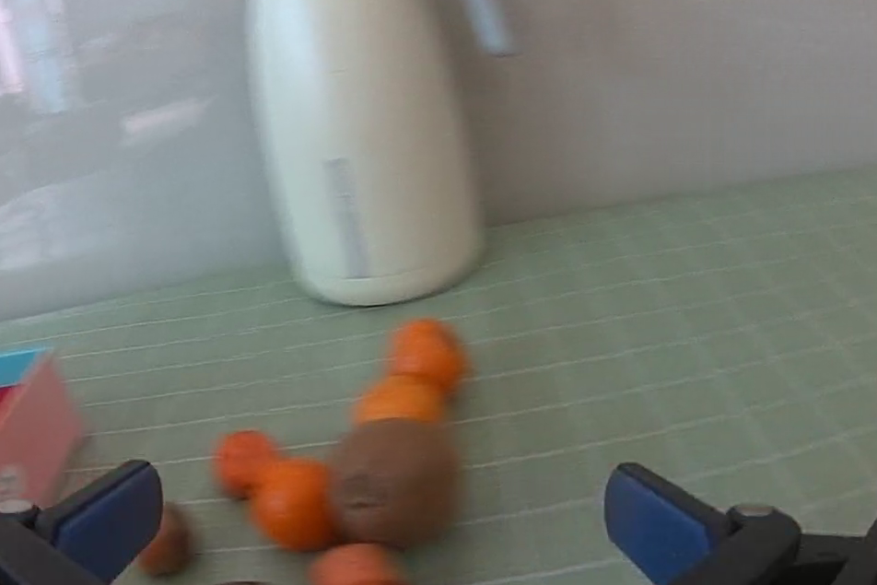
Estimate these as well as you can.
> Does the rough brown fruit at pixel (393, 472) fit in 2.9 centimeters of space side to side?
no
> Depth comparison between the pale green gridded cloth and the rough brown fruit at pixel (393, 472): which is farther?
the pale green gridded cloth
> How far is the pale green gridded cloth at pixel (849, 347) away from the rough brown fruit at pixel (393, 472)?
25.1 centimeters
